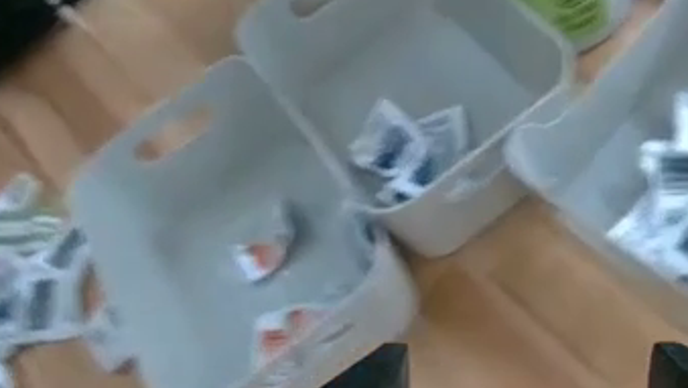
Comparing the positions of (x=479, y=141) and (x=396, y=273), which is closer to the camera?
(x=396, y=273)

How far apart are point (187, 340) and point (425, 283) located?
0.15m

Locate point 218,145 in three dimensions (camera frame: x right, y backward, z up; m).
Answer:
(-0.081, -0.473, 0.032)

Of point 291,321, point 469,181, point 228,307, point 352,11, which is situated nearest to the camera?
point 469,181

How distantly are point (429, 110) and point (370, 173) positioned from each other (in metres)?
0.06

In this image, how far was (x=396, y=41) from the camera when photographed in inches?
19.31

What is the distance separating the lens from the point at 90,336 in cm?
47.9

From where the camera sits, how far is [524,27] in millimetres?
366

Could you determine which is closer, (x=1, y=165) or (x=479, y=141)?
(x=479, y=141)

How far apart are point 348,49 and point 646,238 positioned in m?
0.26

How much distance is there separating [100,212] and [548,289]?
27.8 cm

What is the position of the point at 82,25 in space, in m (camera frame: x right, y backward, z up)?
(-0.228, -0.661, 0.149)

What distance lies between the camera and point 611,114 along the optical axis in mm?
368

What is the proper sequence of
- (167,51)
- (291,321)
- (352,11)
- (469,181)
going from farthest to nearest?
(167,51) > (352,11) > (291,321) > (469,181)

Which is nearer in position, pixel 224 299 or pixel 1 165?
pixel 224 299

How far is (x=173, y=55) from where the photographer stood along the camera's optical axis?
591 mm

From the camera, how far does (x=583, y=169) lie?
0.38 metres

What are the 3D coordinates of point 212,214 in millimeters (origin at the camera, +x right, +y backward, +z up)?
(-88, -483, -15)

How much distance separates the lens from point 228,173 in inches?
19.18

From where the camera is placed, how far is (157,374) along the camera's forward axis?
0.34 meters

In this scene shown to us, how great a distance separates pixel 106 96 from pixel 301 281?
0.900 feet

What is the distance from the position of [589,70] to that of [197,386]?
0.31 metres

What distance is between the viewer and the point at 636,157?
0.37 metres
